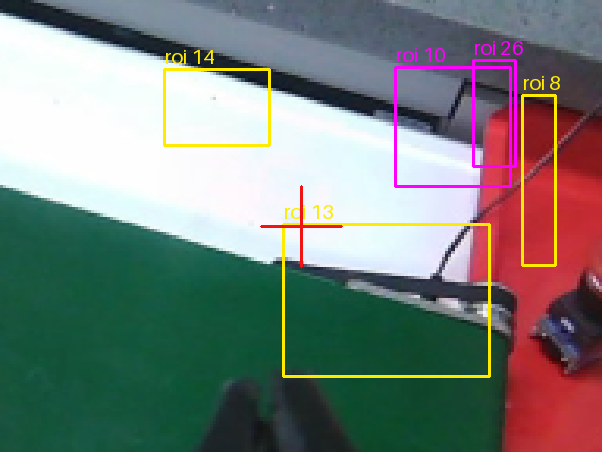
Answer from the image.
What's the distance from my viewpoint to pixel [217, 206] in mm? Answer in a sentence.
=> From where the picture was taken, pixel [217, 206] is about 515 millimetres away.
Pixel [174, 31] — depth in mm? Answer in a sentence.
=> From the look of it, pixel [174, 31] is 575 millimetres from the camera.
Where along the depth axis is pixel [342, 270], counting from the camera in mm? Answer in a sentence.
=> Seen from the camera, pixel [342, 270] lies at a depth of 422 millimetres.
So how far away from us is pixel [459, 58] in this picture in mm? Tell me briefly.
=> The depth of pixel [459, 58] is 524 millimetres.
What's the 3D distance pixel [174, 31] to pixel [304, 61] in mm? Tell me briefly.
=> From pixel [174, 31] to pixel [304, 61] it is 89 millimetres.
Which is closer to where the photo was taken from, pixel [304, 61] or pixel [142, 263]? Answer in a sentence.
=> Out of pixel [304, 61] and pixel [142, 263], closest to the camera is pixel [142, 263].
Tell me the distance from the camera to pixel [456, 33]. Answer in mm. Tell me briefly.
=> The camera is separated from pixel [456, 33] by 511 millimetres.
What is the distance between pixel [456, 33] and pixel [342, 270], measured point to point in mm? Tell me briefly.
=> Going straight from pixel [456, 33] to pixel [342, 270] covers 174 millimetres.
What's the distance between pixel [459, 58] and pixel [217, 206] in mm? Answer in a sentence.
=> The actual distance between pixel [459, 58] and pixel [217, 206] is close to 168 millimetres.
